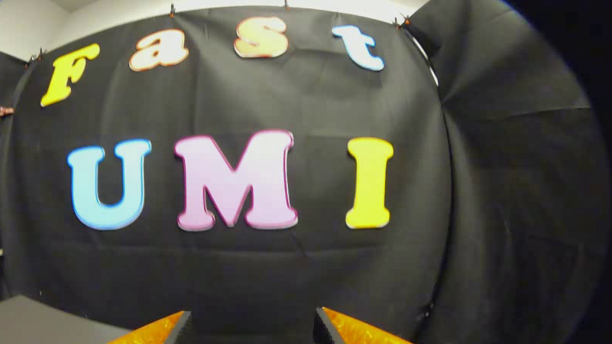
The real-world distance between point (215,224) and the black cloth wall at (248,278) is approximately 22.4 cm.
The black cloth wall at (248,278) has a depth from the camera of 68.3 cm.
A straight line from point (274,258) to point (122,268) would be 53.1 cm long.
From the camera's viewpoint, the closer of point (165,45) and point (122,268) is point (122,268).
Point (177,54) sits 72.8 cm from the camera.
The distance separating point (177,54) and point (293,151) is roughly 60.7 cm.
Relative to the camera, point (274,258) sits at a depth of 70.9 cm.
